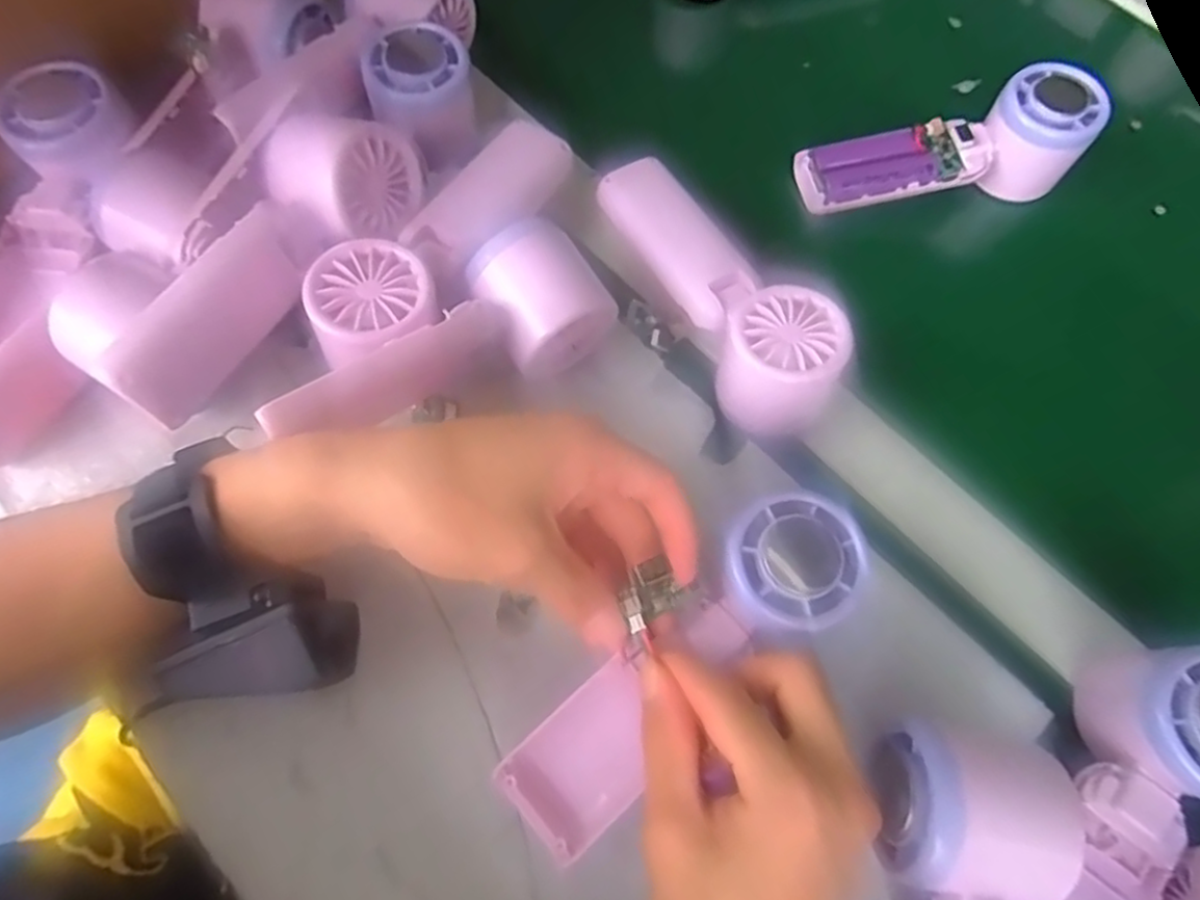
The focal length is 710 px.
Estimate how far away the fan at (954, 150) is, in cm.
41.0
